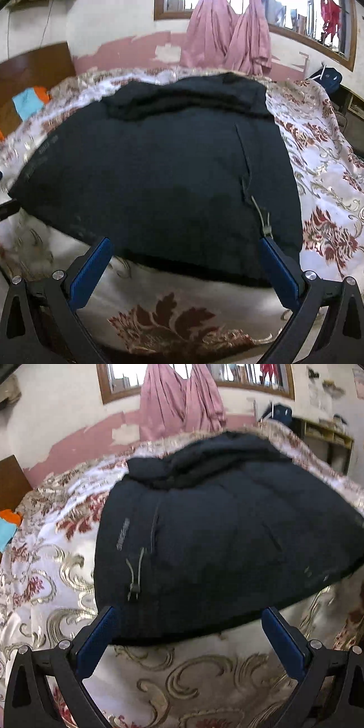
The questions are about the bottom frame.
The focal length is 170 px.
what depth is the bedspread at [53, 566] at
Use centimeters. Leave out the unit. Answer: 21
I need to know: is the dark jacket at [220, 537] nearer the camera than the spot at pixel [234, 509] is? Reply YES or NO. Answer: YES
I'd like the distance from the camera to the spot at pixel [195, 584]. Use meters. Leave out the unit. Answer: 0.16
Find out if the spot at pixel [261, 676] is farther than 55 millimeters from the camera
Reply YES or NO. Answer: YES
